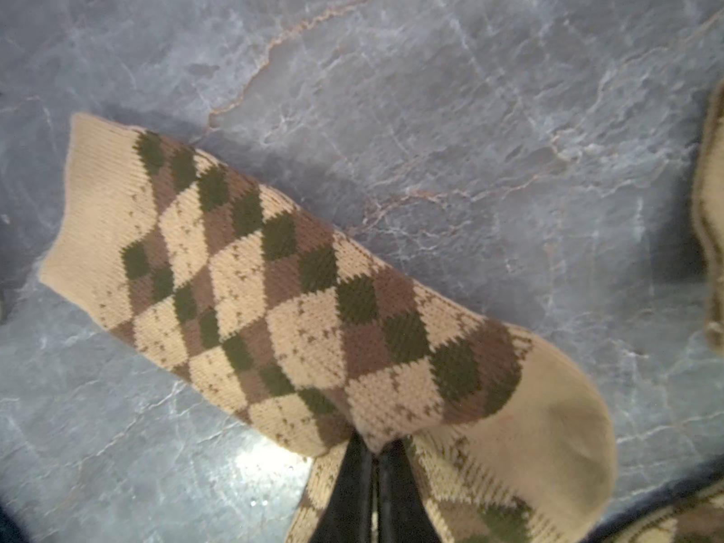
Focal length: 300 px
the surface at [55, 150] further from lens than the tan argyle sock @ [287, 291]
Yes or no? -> yes
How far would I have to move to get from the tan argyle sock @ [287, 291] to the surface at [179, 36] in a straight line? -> 3.6 inches
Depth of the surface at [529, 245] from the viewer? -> 3.7 inches
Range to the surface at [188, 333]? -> 4.3 inches
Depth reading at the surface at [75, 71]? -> 4.5 inches
